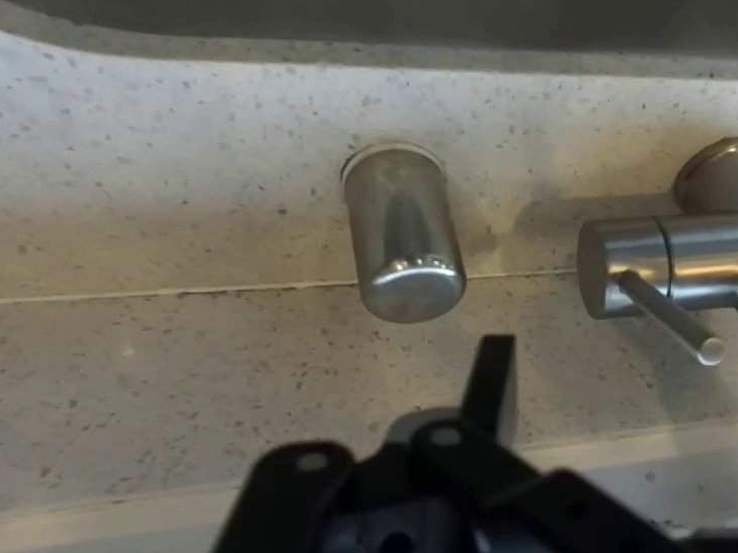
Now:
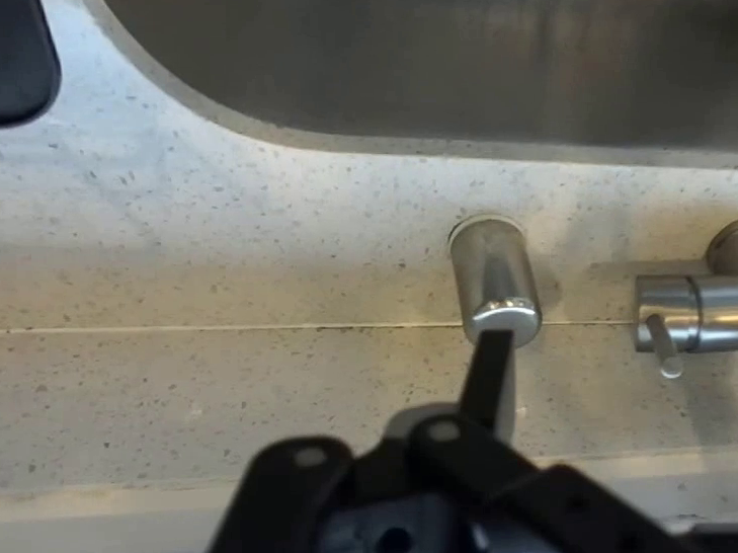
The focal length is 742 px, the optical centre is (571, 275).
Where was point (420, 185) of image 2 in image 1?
[292, 105]
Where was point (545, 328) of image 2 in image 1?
[475, 283]
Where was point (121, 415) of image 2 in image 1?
out of view
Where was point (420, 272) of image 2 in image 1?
[308, 220]
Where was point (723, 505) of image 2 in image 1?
[699, 498]
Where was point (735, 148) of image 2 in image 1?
[710, 50]
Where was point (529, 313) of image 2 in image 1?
[449, 274]
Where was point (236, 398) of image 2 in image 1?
[63, 395]
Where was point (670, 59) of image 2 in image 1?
out of view
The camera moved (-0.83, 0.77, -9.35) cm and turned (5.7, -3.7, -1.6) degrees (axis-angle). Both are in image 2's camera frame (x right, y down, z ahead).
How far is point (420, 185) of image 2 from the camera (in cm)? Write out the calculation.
Same point in image 1: (292, 105)
Lens distortion: small
Without the rotation = (292, 105) rotated by (-5.7, 3.7, 1.6) degrees = (353, 177)
Parallax in x = 353 - 420 = -67 px
Pixels from centre = 353 - 571 = -218 px
Depth = (focal length · move right - pixels from centre · move ahead) / parallax = (742 · (-0.83) - (-218) · (-9.35)) / (-67) = (-615.86 - 2038.3) / (-67) = -2654.16 / (-67) = 39.6 cm
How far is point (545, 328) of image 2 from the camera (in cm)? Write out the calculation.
Same point in image 1: (475, 283)
Lens distortion: small
Without the rotation = (475, 283) rotated by (-5.7, 3.7, 1.6) degrees = (522, 355)
Parallax in y = 355 - 328 = 27 px
Pixels from centre = 355 - 275 = 80 px
Depth = (focal length · move down - pixels from centre · move ahead) / parallax = (742 · 0.77 - 80 · (-9.35)) / 27 = (571.34 - (-748)) / 27 = 1319.34 / 27 = 48.9 cm
